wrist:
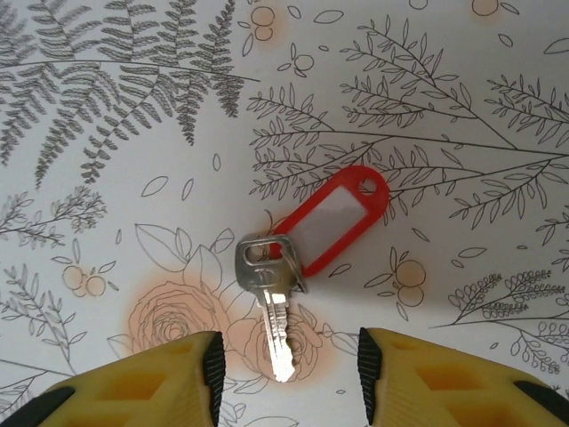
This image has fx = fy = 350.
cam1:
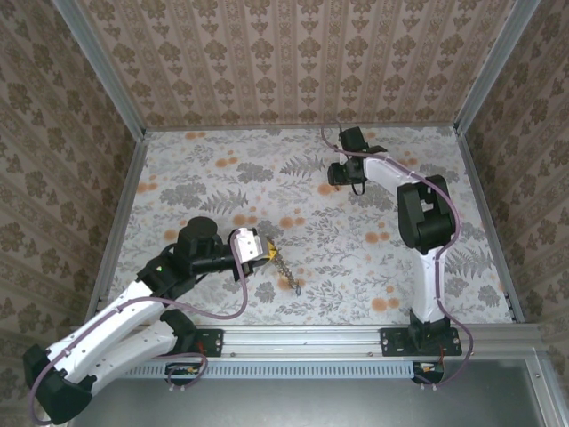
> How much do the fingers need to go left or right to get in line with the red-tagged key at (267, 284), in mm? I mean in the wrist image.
8 to the left
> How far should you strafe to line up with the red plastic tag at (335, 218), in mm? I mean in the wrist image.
17 to the right
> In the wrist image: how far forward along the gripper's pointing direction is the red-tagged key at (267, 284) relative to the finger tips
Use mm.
34
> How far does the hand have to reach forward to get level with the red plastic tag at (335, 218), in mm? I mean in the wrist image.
43
